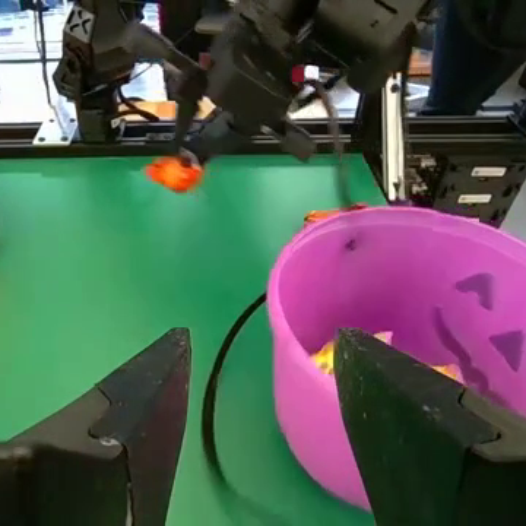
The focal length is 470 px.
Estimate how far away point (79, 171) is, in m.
0.600
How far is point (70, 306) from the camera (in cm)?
43.5
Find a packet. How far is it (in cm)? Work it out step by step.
Position in the image: (174, 174)
Edge pixels: (150, 163), (197, 183)
Size in the image = sqrt((197 - 150)^2 + (183 - 163)^2) = 51 px
Physical size: about 4.7 cm
Distance = focal length * physical size / size in the image = 470 * 4.7 / 51 = 43.3 cm
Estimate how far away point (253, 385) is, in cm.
37.4
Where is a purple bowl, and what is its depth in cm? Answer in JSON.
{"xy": [449, 351], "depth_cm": 34.4}
